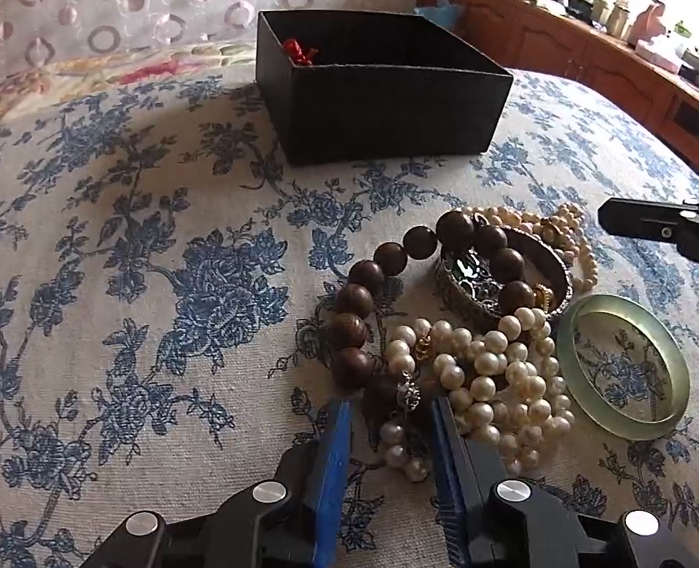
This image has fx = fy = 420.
**Can you tell how far the bed at column 80, row 284 is from the camera in mm? Roughly is fine. Return JSON.**
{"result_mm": 155}

**Can you tell how far the black box at column 383, row 107 is from the camera in mm? Roughly is fine. Return JSON.**
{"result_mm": 204}

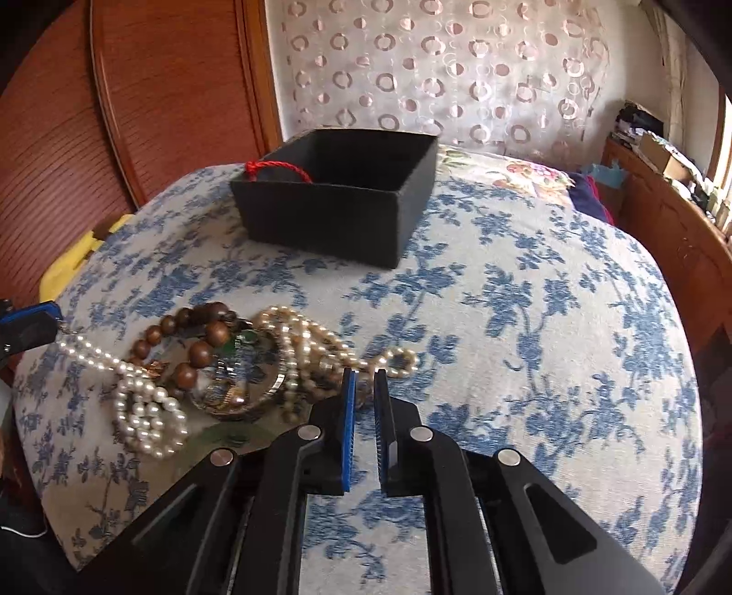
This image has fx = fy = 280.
**Can you tell how far the spot at pixel column 323, row 100 is from the camera in mm? Roughly is fine. Return JSON.**
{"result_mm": 1693}

**Can you tell how far the spot at pixel column 318, row 198 is from the camera in mm? Roughly is fine. Return JSON.**
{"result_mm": 158}

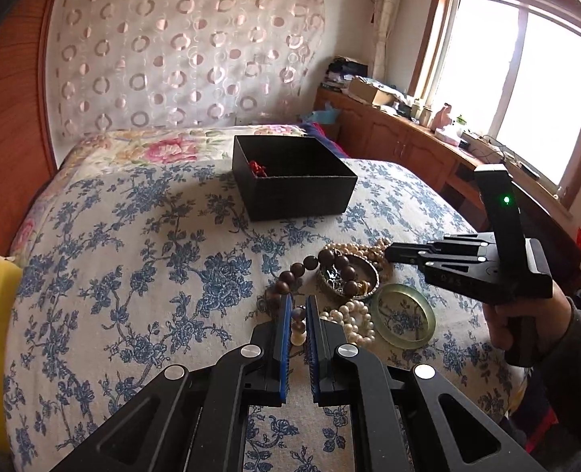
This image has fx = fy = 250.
**Can you tell how far the blue-and-white floral bedspread at column 138, row 249 is from the camera in mm? Roughly is fine. Return JSON.**
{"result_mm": 216}

**Can you tell how far the spot at pixel column 436, row 322 is from the camera in mm? Roughly is fine. Return JSON.**
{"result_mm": 209}

